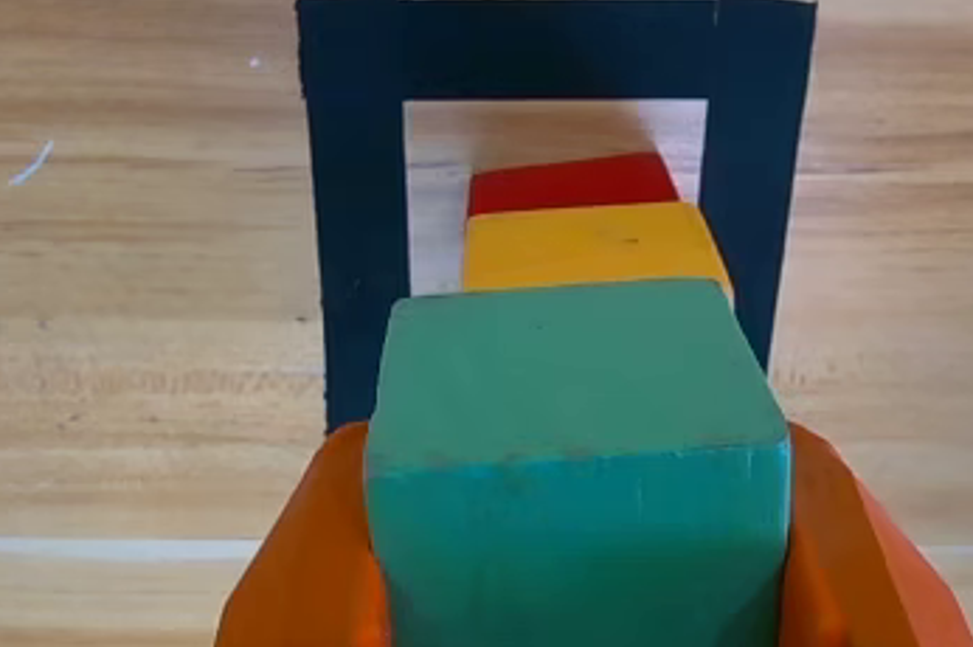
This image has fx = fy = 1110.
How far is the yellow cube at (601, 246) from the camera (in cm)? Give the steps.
True span ~ 4.1 cm
Endpoints: (468, 242), (715, 250)
Span in pixels = sqrt((715 - 468)**2 + (250 - 242)**2) = 247 px
Distance = focal length * true span / span in pixels = 1110 * 4.1 / 247 = 18.4 cm
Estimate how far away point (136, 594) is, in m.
0.28
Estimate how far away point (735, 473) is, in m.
0.10
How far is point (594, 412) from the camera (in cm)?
11.1
